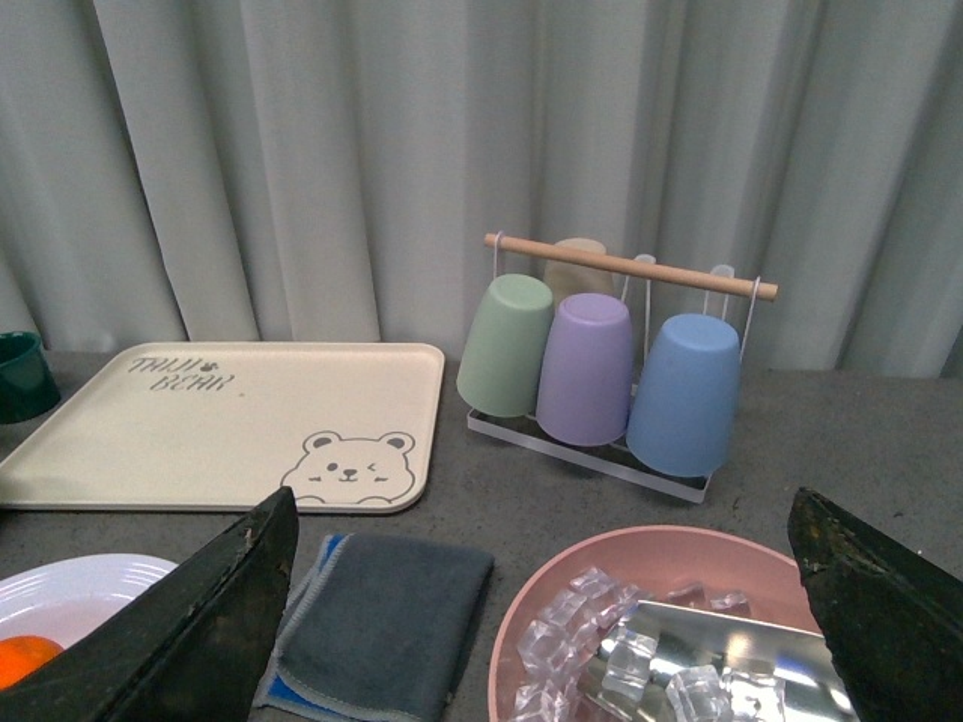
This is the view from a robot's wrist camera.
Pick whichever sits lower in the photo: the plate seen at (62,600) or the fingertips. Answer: The plate seen at (62,600)
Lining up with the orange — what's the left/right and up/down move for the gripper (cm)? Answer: 27.0 centimeters left; 24.4 centimeters down
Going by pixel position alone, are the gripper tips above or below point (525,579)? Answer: Above
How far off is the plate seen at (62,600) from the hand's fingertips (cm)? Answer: Roughly 44.8 centimeters
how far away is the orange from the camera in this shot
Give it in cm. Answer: Roughly 34.2 centimeters
